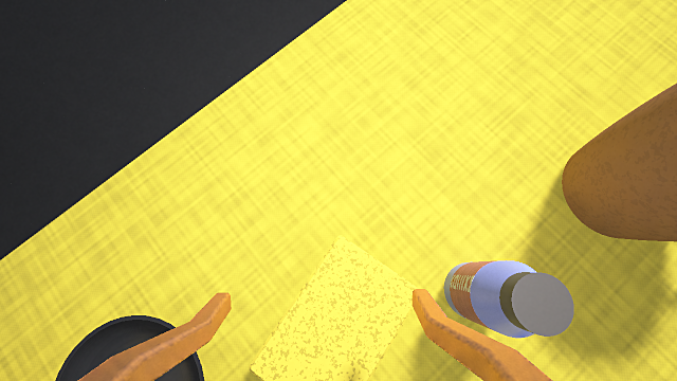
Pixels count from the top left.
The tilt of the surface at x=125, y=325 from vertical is 37 deg.
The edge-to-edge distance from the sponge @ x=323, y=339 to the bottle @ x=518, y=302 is 23 mm.
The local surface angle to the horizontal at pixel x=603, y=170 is 85 deg.
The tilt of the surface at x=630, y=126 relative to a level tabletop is 87 deg.
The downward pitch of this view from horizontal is 76 deg.
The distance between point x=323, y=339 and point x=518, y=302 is 125 mm.
